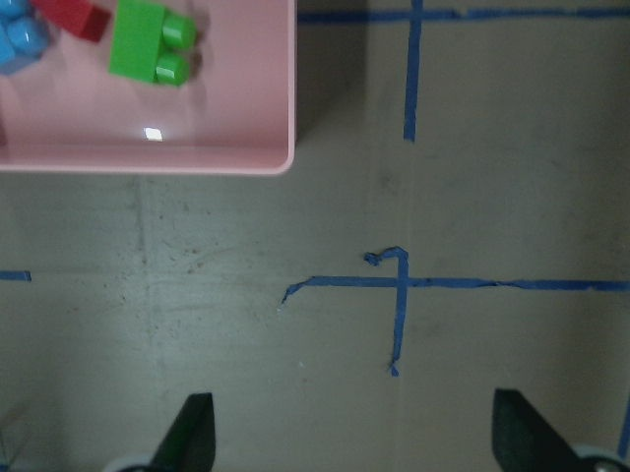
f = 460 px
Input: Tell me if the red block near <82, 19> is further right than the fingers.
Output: Nope.
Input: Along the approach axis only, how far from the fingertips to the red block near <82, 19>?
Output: 9.1 in.
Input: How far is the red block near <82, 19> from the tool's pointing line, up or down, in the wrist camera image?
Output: 8.4 in up.
